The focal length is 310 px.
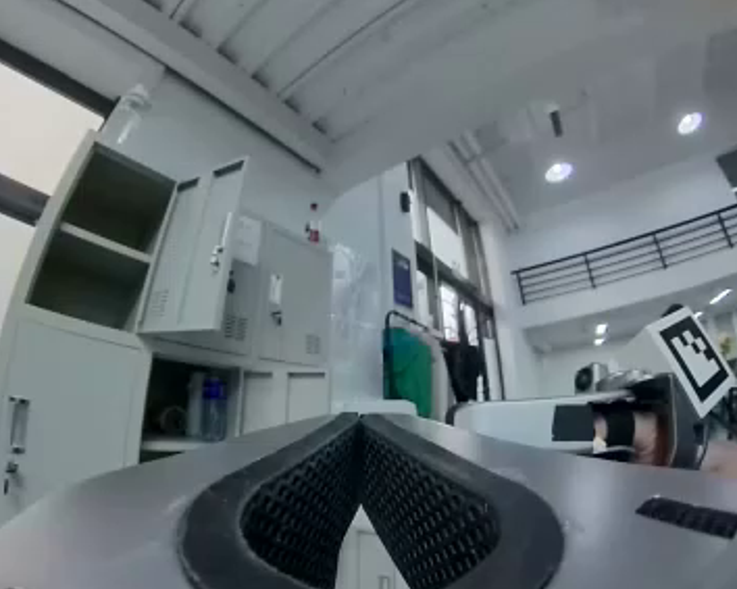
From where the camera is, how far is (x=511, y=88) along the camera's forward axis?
1.37m

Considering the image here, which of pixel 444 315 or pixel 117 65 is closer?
pixel 117 65

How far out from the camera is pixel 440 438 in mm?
98

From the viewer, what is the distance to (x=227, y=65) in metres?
1.31

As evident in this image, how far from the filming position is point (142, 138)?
1.06 m

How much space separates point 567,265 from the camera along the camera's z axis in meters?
5.66

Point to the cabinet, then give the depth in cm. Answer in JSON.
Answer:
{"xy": [75, 356], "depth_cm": 48.9}

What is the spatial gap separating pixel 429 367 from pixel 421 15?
186.3cm

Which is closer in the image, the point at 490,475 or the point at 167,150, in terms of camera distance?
the point at 490,475

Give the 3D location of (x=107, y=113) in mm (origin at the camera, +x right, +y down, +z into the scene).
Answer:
(-1314, -886, 1139)

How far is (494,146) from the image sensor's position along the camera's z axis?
14.902 feet

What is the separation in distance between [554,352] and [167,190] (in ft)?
23.36

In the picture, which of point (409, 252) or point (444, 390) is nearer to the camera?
point (444, 390)

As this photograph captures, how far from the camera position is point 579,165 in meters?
4.67

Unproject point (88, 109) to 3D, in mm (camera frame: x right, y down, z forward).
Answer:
(-1391, -892, 1074)

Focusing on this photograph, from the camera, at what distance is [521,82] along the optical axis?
1333 millimetres

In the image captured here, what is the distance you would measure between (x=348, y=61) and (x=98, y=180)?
4.392ft

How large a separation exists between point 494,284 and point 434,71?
4.94 metres
